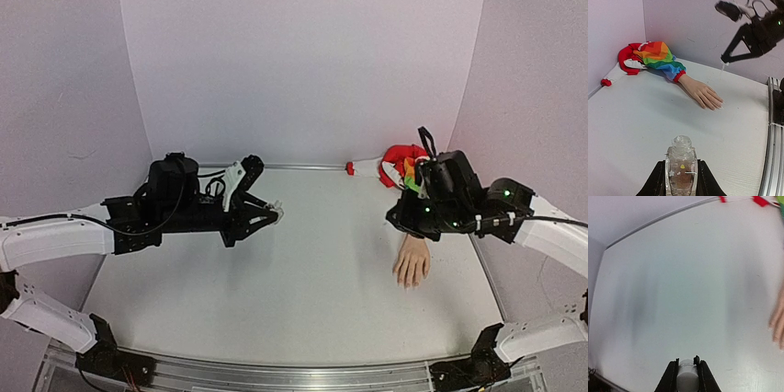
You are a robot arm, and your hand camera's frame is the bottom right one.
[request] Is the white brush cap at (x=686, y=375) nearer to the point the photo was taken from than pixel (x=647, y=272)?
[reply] yep
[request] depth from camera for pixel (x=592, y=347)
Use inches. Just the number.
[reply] 22.6
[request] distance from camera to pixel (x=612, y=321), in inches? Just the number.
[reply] 20.9
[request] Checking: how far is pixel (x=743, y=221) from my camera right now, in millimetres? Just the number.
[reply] 368
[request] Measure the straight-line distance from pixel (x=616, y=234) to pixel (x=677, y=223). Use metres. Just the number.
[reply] 0.423
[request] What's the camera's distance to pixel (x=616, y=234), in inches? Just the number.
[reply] 27.3
